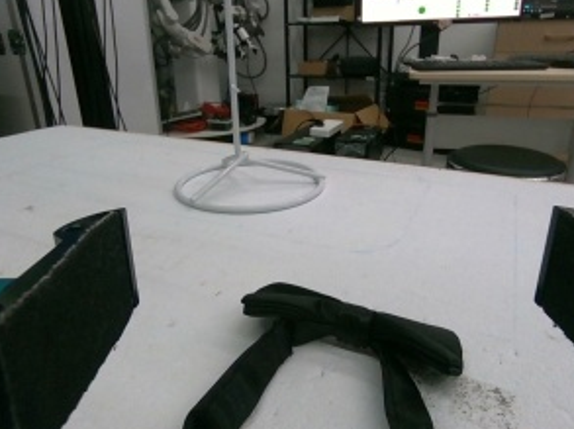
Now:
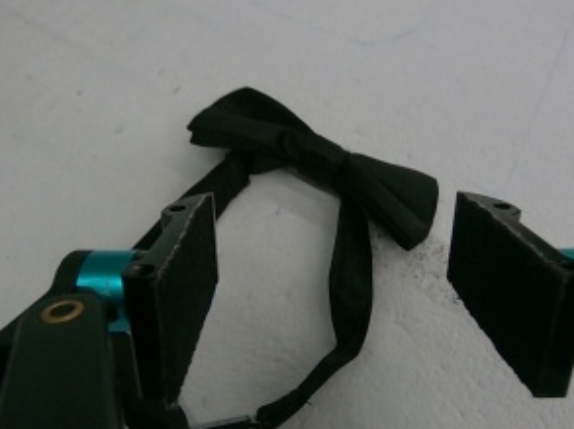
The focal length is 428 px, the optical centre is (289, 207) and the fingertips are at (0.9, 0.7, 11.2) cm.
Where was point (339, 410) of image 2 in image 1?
out of view
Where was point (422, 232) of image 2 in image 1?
[459, 363]
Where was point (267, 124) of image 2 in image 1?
[305, 297]
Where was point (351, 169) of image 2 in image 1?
[381, 322]
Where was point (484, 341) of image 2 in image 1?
out of view
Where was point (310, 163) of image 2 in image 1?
[345, 324]
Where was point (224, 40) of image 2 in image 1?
[252, 258]
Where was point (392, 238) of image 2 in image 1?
[433, 367]
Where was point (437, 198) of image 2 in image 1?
[460, 342]
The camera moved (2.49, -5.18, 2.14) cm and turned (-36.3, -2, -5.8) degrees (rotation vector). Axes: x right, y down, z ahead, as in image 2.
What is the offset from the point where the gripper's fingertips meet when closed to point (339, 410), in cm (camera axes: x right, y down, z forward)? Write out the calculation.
In image 1: out of view, so can't triangulate
Estimated depth ~ 13.4 cm
Right of the camera = (x - centre x) * depth / focal length = (339 - 289) * 13.4 / 428 = 1.6 cm
Down from the camera = (y - centre y) * depth / focal length = (410 - 207) * 13.4 / 428 = 6.4 cm
From the fingertips = (right, down, depth) - fingertips = (1.6, 6.4, 13.4) - (0.9, 0.7, 11.2) = (0.7, 5.7, 2.2) cm
Between the fingers? no
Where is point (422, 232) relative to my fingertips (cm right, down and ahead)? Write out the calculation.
In image 1: (459, 363)
Lens distortion: small
With the camera's turn undone = (459, 363) rotated by (36.3, 2, 5.8) degrees = (468, 100)
Disparity in y = 100 - 232 = -132 px
Pixels from centre = 100 - 207 = -107 px
Depth = (focal length * move down - pixels from centre * move ahead) / disparity = (428 * (-5.18) - (-107) * 2.14) / (-132) = (-2217.04 - (-228.98)) / (-132) = -1988.06 / (-132) = 15.1 cm
Right of the camera = (x - centre x) * depth / focal length = (422 - 289) * 15.1 / 428 = 4.7 cm
Down from the camera = (y - centre y) * depth / focal length = (232 - 207) * 15.1 / 428 = 0.9 cm
From the fingertips = (right, down, depth) - fingertips = (4.7, 0.9, 15.1) - (0.9, 0.7, 11.2) = (3.8, 0.2, 3.9) cm
Between the fingers? no
